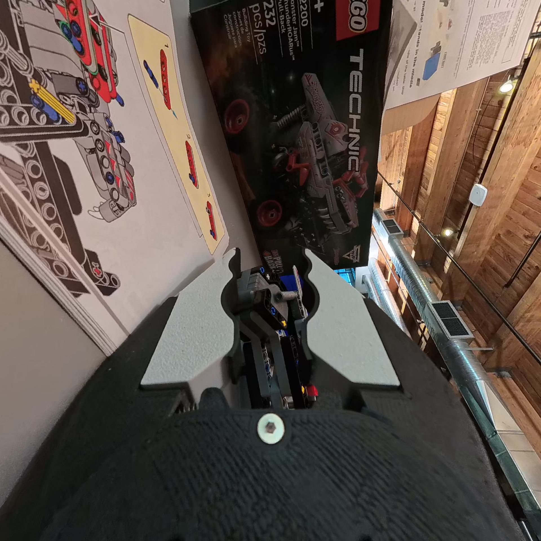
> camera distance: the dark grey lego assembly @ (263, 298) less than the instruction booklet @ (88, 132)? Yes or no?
No.
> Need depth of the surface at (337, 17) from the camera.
Roughly 16 centimeters.
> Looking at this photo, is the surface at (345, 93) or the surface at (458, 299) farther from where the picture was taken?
The surface at (458, 299).
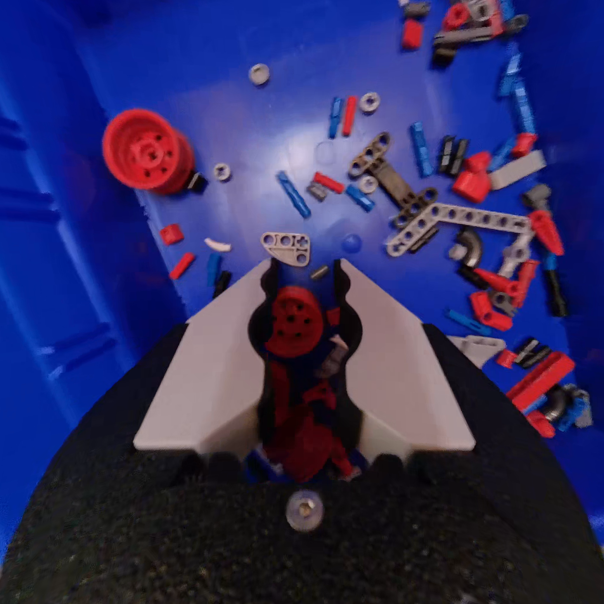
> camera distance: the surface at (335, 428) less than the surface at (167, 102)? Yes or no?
No.
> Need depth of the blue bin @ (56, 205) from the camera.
Roughly 11 centimeters.
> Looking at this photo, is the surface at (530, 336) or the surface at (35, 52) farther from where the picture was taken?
The surface at (530, 336).
